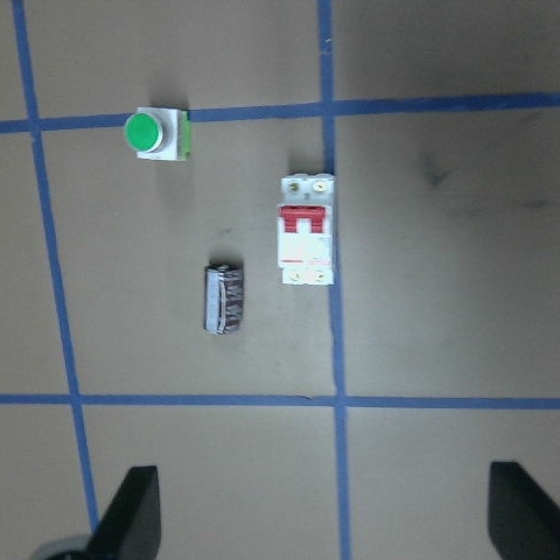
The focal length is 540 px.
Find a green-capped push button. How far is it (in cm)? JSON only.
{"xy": [142, 131], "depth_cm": 36.2}
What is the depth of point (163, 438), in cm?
48.6
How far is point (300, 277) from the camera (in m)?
0.371
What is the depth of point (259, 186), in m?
0.423
